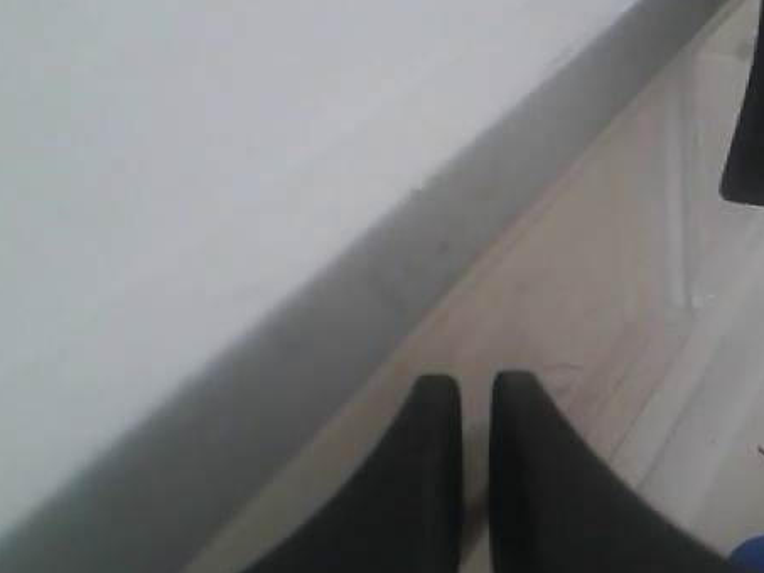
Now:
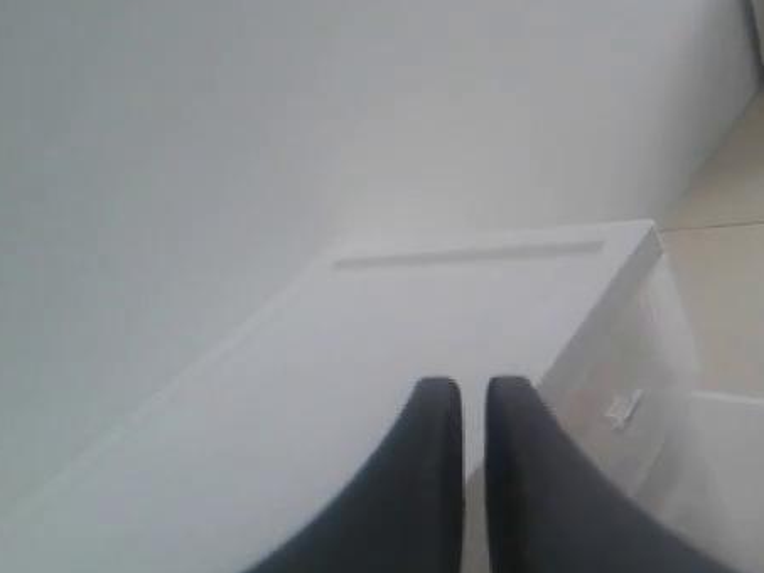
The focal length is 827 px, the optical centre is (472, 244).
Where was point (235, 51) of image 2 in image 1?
out of view
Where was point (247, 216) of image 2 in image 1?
out of view
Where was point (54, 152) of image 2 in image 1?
out of view
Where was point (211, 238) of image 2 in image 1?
out of view
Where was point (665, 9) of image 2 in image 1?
out of view
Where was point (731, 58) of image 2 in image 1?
out of view
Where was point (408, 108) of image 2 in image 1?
out of view
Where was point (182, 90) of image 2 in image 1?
out of view
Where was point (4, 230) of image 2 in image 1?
out of view
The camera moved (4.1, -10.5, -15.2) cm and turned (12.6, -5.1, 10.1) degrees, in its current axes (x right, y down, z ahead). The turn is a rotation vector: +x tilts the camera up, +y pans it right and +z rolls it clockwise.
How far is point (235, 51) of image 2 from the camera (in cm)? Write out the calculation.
In image 1: out of view, so can't triangulate
Depth ≈ 52.0 cm
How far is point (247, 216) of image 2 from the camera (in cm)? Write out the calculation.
In image 1: out of view, so can't triangulate
Depth ≈ 52.7 cm
